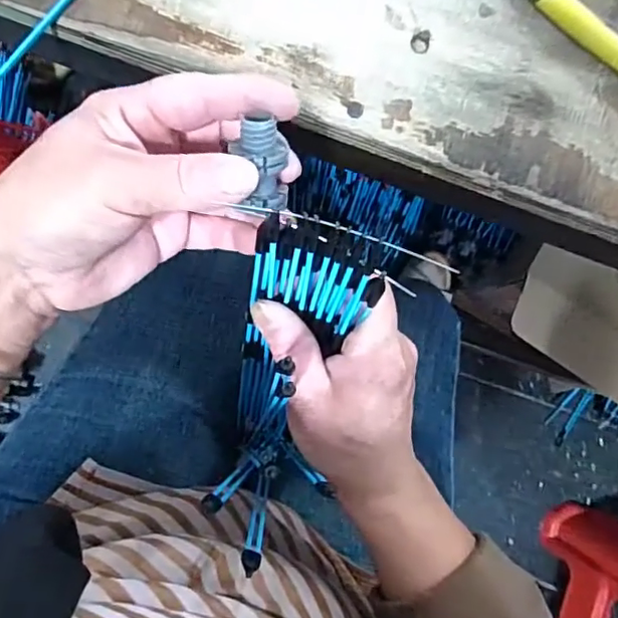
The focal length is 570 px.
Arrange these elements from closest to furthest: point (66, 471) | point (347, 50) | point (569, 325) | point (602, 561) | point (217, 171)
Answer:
1. point (217, 171)
2. point (347, 50)
3. point (66, 471)
4. point (569, 325)
5. point (602, 561)

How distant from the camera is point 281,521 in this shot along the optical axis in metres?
0.362

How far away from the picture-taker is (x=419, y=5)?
0.301 meters

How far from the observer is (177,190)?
204mm

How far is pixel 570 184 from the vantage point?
0.984 ft

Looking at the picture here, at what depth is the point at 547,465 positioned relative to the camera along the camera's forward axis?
111.1cm

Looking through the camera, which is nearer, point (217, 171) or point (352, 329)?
point (217, 171)

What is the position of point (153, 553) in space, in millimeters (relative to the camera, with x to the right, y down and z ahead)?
(-82, 127, 289)

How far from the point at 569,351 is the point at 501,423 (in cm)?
38.4

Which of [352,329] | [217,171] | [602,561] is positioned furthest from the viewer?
[602,561]

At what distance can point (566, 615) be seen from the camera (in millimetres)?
960

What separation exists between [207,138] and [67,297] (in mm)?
90

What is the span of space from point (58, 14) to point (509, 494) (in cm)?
107.7

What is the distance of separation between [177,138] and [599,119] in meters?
0.221

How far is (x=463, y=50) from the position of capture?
30.2cm

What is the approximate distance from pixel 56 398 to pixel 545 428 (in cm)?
97.9

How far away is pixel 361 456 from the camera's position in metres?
0.259

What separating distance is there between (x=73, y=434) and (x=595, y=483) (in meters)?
1.070

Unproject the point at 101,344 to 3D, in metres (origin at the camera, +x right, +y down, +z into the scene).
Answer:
(-0.147, 0.025, 0.393)

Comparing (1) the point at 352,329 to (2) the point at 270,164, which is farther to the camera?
(1) the point at 352,329

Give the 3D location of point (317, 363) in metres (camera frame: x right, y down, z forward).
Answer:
(0.003, 0.025, 0.262)

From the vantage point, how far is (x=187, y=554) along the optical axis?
0.289m

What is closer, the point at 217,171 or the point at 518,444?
the point at 217,171
